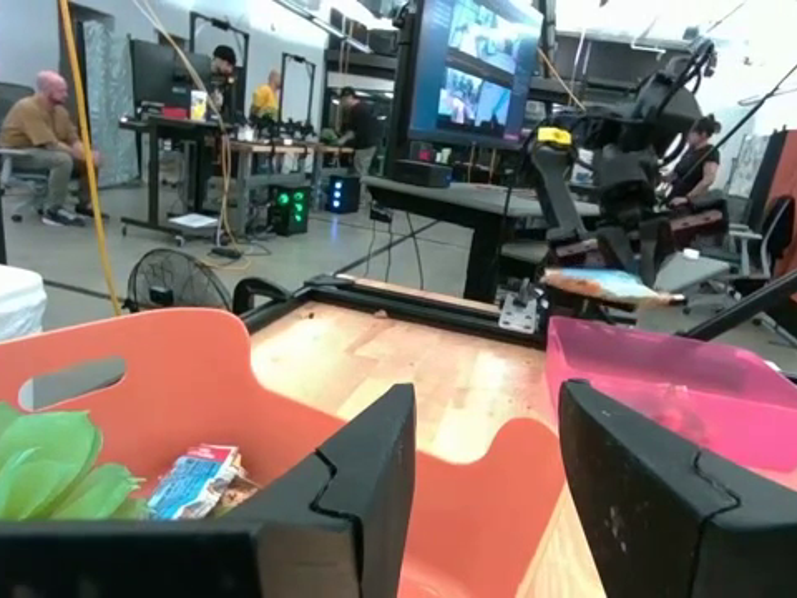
Operator: Tool tip moves 60 centimetres along its heading. Still short of the orange bin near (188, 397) afterwards? (yes/no)
Robot: No.
Operator: In this wrist-cam shot, is the orange bin on the left or the right side of the fingers?
Robot: Left.
